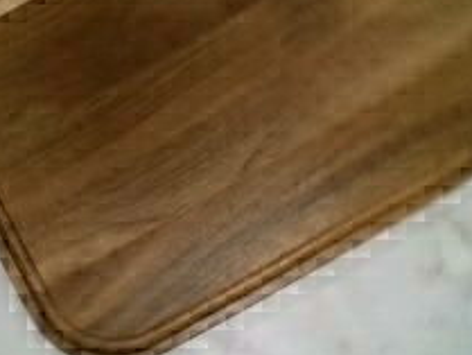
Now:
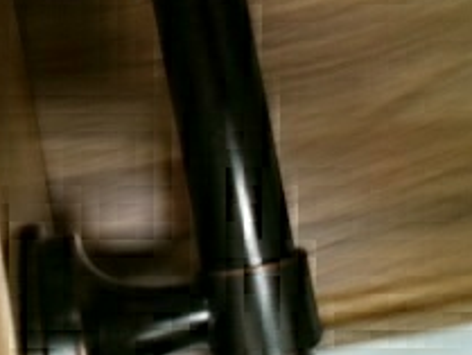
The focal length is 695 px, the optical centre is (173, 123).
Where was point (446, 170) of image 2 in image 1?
[291, 185]
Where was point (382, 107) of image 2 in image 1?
[245, 164]
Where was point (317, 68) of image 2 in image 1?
[202, 158]
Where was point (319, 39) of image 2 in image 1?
[198, 142]
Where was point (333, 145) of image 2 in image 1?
[226, 195]
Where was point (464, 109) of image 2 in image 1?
[288, 149]
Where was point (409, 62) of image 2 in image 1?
[250, 135]
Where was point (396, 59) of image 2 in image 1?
[242, 137]
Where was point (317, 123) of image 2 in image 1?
[213, 186]
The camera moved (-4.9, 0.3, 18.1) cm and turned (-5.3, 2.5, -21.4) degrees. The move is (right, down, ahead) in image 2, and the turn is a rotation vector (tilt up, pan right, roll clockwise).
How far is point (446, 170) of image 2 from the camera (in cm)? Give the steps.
In image 1: (291, 185)
Lens distortion: small
With the camera's turn undone = (291, 185) rotated by (5.3, -2.5, 21.4) degrees = (241, 155)
Shift in x = 241 - 446 = -205 px
Pixels from centre = 241 - 173 = 68 px
Depth = (focal length * move right - pixels from centre * move ahead) / shift = (695 * (-4.9) - 68 * 18.1) / (-205) = (-3405.5 - 1230.8) / (-205) = -4636.3 / (-205) = 22.6 cm
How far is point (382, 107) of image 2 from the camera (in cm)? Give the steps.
In image 1: (245, 164)
Lens distortion: small
With the camera's turn undone = (245, 164) rotated by (5.3, -2.5, 21.4) degrees = (207, 119)
Shift in x = 207 - 382 = -175 px
Pixels from centre = 207 - 173 = 34 px
Depth = (focal length * move right - pixels from centre * move ahead) / shift = (695 * (-4.9) - 34 * 18.1) / (-175) = (-3405.5 - 615.4) / (-175) = -4020.9 / (-175) = 23.0 cm
